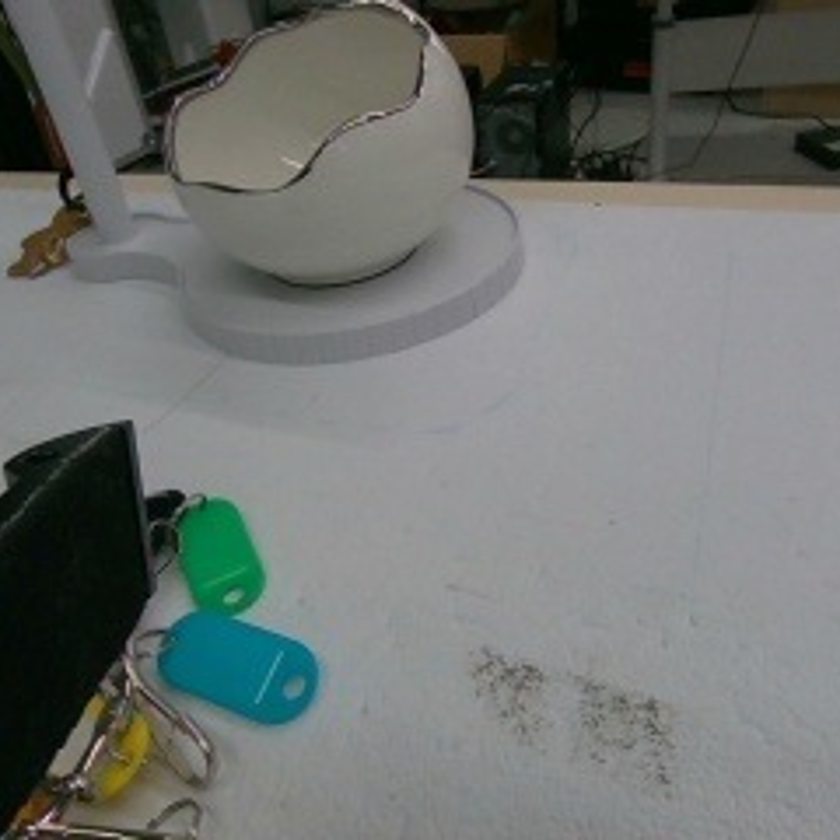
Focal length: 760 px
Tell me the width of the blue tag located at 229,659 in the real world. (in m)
0.020

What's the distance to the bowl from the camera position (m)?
0.291

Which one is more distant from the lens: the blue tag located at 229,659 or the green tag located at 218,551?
green tag

